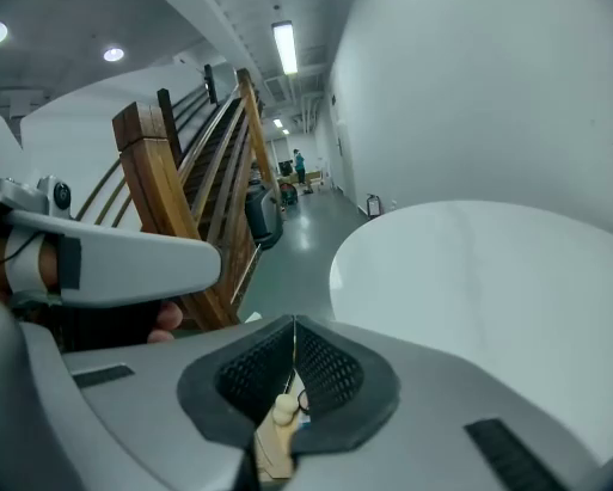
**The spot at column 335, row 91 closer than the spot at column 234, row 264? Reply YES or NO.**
NO

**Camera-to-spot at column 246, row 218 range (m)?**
1.99 m

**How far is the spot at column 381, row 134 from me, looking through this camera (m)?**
1.25 m

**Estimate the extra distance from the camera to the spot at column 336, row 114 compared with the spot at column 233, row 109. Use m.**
0.97 m

